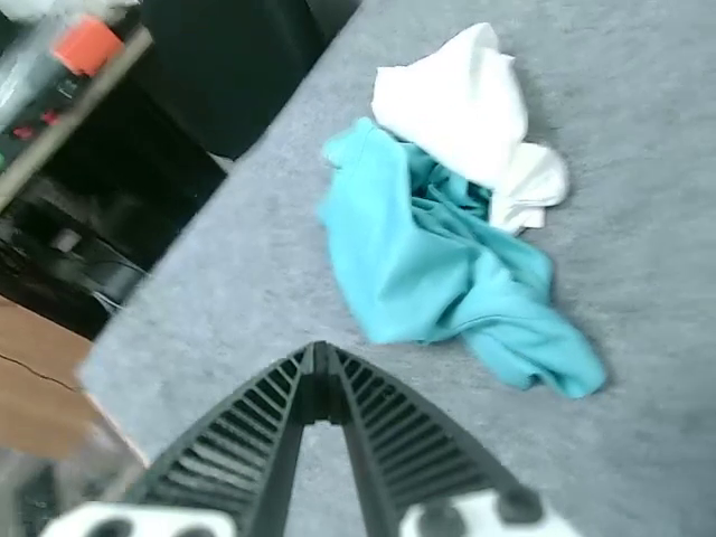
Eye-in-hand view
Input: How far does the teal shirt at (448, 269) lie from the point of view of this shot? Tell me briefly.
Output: The distance from the camera to the teal shirt at (448, 269) is 11.2 inches.
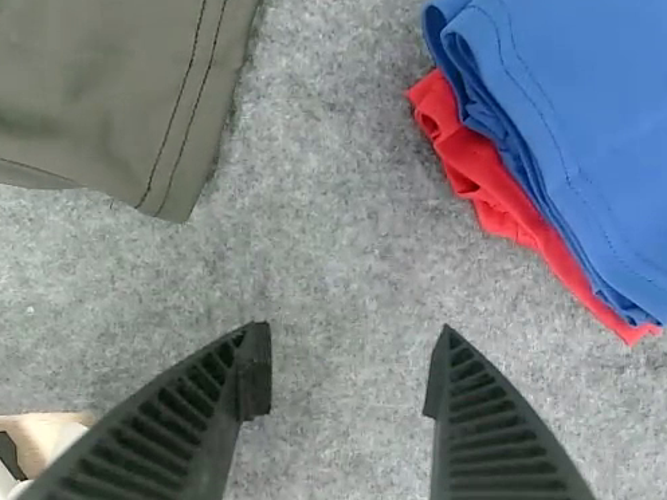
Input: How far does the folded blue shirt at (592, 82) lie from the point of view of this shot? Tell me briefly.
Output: The distance from the camera to the folded blue shirt at (592, 82) is 8.7 inches.
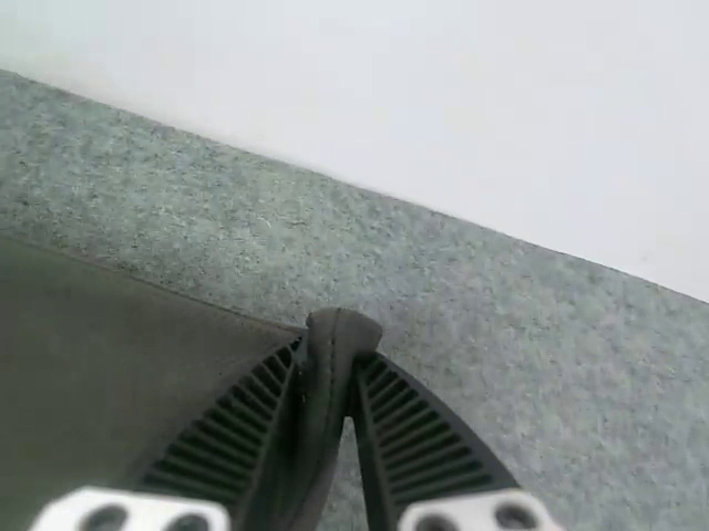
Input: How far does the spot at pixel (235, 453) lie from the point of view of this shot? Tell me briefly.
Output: The distance from the camera to the spot at pixel (235, 453) is 3.5 inches.
